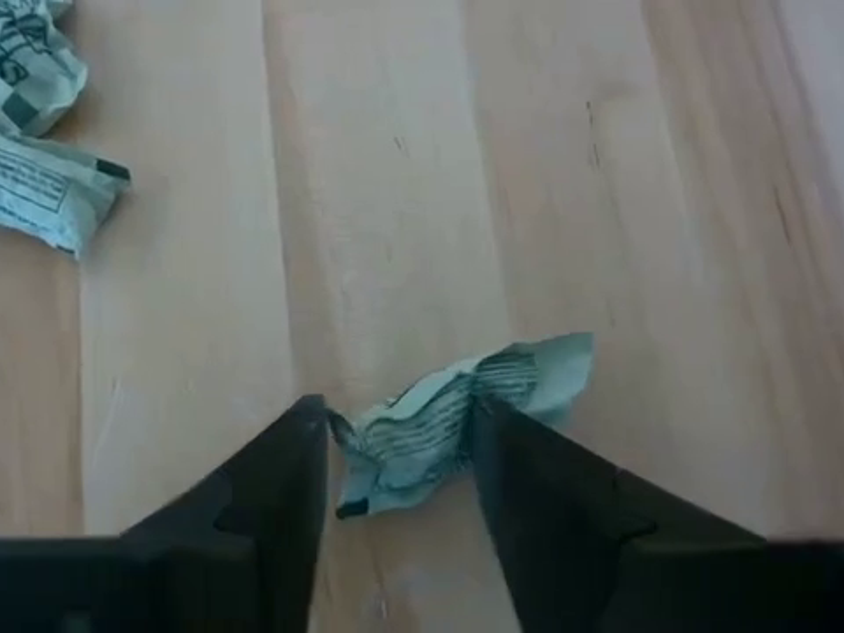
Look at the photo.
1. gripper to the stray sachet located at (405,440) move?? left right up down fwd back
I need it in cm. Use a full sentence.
The move that takes the tool tip to the stray sachet located at (405,440), in its own frame, is 0.0 cm to the right, 0.2 cm down and 0.3 cm back.
